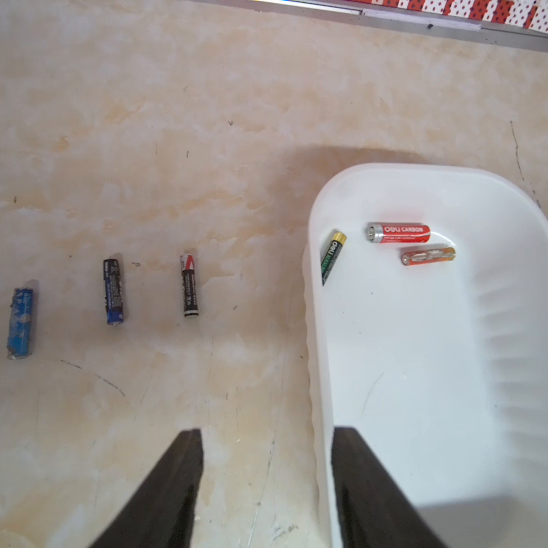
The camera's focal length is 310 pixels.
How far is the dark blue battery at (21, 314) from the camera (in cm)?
18.6
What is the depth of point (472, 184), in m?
0.211
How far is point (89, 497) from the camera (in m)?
0.184
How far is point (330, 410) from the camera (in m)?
0.156
